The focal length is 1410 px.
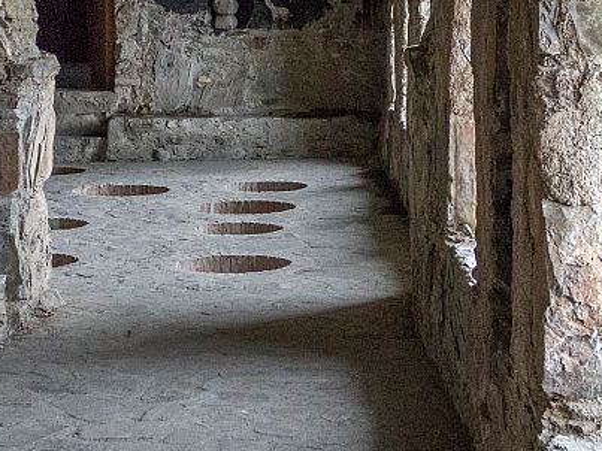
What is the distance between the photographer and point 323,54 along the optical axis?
38.2ft

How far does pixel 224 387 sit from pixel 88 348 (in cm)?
68

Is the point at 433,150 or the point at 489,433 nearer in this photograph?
the point at 489,433

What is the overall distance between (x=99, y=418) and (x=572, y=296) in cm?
198

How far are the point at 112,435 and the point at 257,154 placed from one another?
6.99 meters

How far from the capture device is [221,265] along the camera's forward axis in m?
7.02

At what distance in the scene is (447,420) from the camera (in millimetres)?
4485

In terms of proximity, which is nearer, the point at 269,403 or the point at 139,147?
the point at 269,403

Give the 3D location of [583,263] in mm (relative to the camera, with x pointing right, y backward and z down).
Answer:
(568, -2944, 77)

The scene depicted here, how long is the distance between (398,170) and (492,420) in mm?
5297

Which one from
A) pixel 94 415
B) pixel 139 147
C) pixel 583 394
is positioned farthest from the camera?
pixel 139 147

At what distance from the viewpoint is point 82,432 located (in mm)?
4317

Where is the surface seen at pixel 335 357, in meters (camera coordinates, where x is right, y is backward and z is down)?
(0.12, -5.24, 0.49)

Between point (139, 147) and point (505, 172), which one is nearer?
point (505, 172)

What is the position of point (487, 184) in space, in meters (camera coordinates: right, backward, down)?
(0.47, -3.68, -0.10)

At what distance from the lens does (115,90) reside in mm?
11579

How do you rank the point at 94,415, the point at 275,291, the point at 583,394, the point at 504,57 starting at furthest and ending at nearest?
1. the point at 275,291
2. the point at 94,415
3. the point at 504,57
4. the point at 583,394

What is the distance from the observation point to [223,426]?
14.5 ft

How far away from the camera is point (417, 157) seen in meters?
5.96

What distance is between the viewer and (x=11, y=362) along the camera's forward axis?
200 inches

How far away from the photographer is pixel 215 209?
868 cm

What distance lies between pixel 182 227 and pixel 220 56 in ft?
13.1

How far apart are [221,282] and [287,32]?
5.47m
